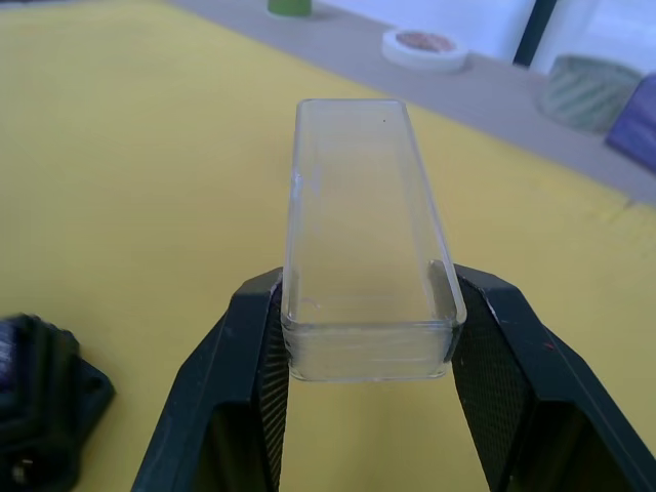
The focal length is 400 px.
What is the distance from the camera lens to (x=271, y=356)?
0.07m

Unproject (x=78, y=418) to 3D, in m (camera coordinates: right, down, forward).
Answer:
(-0.070, 0.049, 0.113)

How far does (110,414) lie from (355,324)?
0.321 ft

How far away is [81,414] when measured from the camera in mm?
114

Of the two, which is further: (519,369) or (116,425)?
(116,425)

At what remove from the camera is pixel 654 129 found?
12.54 inches

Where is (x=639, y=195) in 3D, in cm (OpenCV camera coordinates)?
(23.0, -3.6, 29.3)

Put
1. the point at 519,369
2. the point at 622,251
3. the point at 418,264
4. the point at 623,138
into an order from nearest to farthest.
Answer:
the point at 519,369, the point at 418,264, the point at 622,251, the point at 623,138

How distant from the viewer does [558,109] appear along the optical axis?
0.39 meters

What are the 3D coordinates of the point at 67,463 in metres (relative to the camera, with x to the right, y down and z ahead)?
(-0.068, 0.057, 0.105)

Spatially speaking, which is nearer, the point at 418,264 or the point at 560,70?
the point at 418,264

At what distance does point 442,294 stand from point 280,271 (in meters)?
0.04

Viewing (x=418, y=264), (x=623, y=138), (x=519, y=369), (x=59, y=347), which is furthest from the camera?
(x=623, y=138)

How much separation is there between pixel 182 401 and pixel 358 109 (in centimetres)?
10.6

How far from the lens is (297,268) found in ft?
0.30

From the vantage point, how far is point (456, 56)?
1.553 feet

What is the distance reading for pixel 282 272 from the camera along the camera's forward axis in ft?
0.29

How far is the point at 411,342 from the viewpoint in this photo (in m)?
0.07

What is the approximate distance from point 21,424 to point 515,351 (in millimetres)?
113

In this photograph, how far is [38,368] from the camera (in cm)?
10.7

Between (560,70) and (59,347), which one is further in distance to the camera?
(560,70)

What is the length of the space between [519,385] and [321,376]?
3.7 cm

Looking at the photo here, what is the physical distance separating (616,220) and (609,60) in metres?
0.26
